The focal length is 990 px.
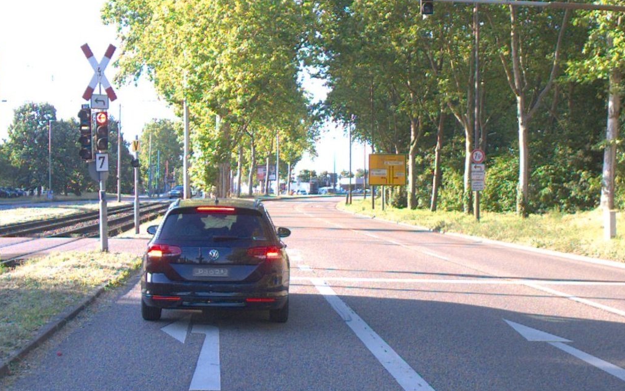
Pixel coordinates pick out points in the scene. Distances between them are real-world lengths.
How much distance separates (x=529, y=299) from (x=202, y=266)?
6314 mm

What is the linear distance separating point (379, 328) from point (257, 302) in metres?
1.64

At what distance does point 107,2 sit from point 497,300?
56.2 metres

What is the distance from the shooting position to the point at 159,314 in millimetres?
11265

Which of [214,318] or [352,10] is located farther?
[352,10]

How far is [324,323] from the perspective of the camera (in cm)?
1209

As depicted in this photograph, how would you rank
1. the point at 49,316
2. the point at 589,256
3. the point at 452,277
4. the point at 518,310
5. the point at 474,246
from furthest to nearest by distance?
the point at 474,246, the point at 589,256, the point at 452,277, the point at 518,310, the point at 49,316

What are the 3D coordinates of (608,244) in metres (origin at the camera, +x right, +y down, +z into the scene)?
(7.81, 1.24, 26.84)

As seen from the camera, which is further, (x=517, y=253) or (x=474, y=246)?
(x=474, y=246)

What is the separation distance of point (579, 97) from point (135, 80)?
29.6 meters

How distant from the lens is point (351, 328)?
11776 mm

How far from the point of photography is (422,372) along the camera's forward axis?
8899 mm

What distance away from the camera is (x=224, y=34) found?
47778mm

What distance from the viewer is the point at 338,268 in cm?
2055

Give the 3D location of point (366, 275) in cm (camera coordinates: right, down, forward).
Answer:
(103, 146, 1911)

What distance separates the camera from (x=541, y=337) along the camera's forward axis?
1133cm

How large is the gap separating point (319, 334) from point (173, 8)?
144 ft

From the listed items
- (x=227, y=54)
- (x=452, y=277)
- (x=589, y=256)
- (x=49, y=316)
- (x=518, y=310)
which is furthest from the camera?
(x=227, y=54)

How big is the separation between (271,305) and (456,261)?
1329 cm

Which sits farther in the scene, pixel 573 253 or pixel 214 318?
pixel 573 253

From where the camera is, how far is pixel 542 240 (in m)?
30.6

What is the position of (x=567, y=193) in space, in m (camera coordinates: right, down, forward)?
(14.82, -0.13, 59.02)

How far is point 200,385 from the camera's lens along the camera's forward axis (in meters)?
8.08
